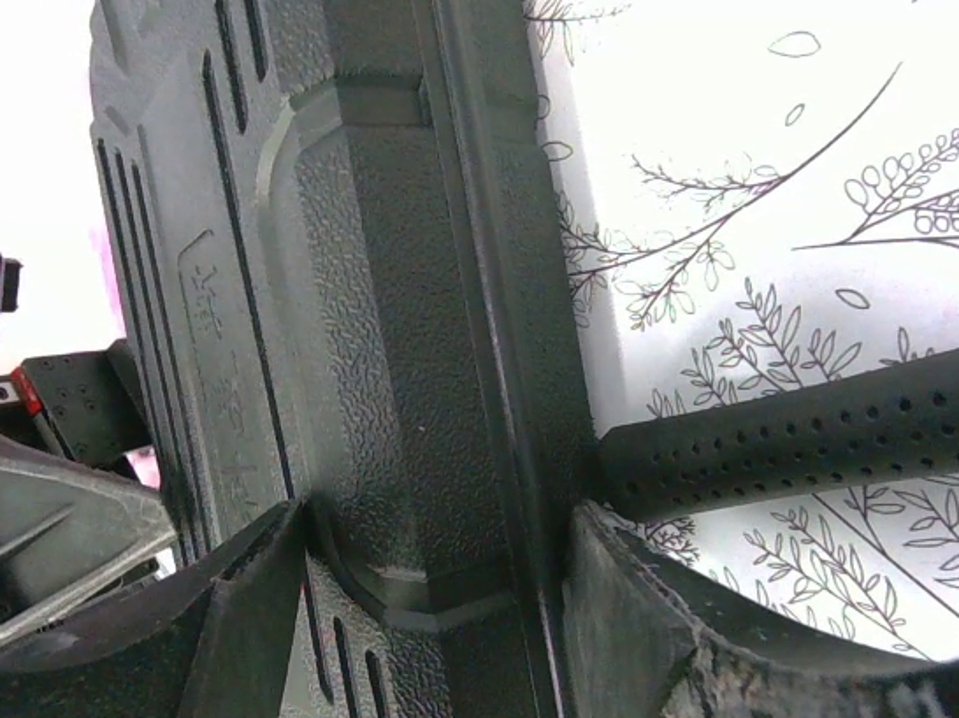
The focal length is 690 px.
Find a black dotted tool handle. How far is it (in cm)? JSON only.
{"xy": [921, 416], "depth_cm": 10.3}
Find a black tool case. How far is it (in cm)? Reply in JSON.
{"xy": [332, 209], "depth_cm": 12.3}
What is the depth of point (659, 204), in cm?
14.2
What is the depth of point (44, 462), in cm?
19.8
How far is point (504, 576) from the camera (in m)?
0.13
